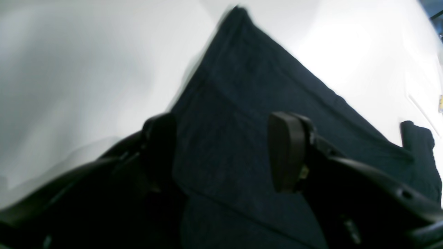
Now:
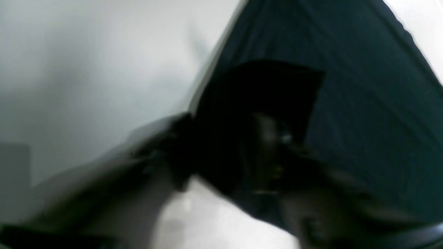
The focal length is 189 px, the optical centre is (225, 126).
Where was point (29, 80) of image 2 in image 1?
out of view
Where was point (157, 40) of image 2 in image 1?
[92, 147]
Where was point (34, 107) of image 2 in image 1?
out of view
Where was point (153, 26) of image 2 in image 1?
[88, 137]
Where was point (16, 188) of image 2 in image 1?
out of view
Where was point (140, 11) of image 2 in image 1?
[79, 127]
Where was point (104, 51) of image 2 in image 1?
[46, 163]
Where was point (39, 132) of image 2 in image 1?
out of view
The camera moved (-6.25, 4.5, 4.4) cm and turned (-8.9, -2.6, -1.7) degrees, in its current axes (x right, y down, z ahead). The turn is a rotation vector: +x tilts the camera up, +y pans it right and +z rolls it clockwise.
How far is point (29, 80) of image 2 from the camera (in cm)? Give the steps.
Same point in image 1: out of view, so can't triangulate
Depth ~ 9.3 cm
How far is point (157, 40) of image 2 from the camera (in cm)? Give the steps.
Same point in image 1: (92, 147)
Lens distortion: small
With the camera's turn undone = (92, 147) rotated by (8.9, 2.6, 1.7) degrees = (105, 114)
Disparity in y = 114 - 40 = 74 px
Pixels from centre = 114 - 126 = -12 px
Depth = (focal length * move down - pixels from centre * move ahead) / disparity = (189 * 4.5 - (-12) * 4.4) / 74 = (850.5 - (-52.8)) / 74 = 903.3 / 74 = 12.2 cm
